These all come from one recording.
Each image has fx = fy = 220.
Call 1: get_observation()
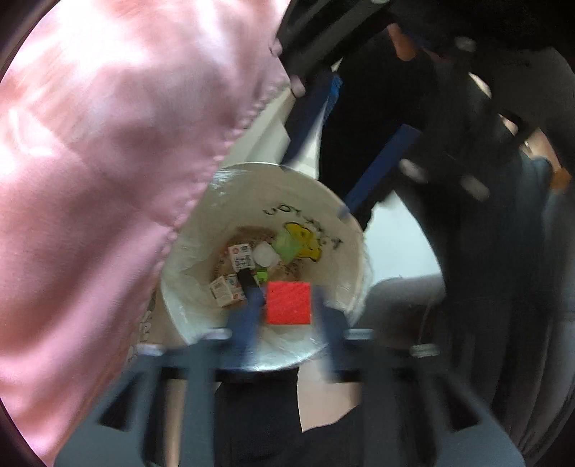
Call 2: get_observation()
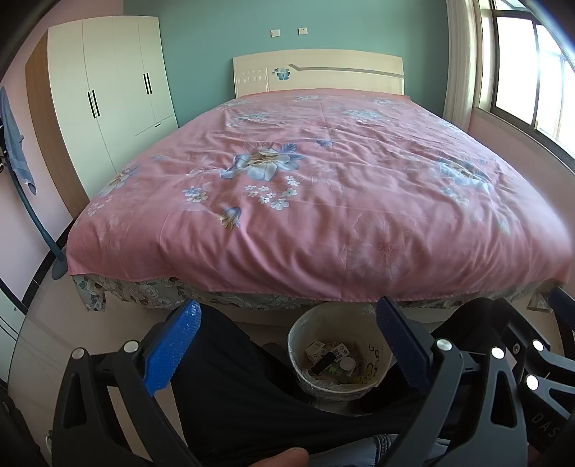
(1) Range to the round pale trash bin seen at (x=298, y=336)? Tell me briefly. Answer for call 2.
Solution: Depth: 52.2 centimeters.
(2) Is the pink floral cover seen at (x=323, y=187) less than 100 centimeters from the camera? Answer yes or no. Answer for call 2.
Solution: Yes.
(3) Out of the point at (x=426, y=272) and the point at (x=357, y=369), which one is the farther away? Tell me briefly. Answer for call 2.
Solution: the point at (x=357, y=369)
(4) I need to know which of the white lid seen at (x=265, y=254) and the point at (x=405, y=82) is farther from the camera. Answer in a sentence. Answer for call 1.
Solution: That would be the white lid seen at (x=265, y=254).
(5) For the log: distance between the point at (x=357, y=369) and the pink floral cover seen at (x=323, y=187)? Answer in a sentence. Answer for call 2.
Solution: It's about 56.1 centimeters.
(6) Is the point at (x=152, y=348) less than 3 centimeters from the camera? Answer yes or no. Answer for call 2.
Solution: No.
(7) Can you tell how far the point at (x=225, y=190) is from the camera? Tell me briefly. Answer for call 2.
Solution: 46.5 centimeters, roughly.
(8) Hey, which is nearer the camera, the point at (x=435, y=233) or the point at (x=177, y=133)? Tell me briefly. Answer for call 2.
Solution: The point at (x=435, y=233), it seems.
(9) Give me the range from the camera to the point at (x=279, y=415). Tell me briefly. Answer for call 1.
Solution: Roughly 20.3 centimeters.
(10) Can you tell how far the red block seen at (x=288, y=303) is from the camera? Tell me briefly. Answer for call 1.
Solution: About 8.6 centimeters.
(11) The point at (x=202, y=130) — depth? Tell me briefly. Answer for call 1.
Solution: Close to 9.9 centimeters.
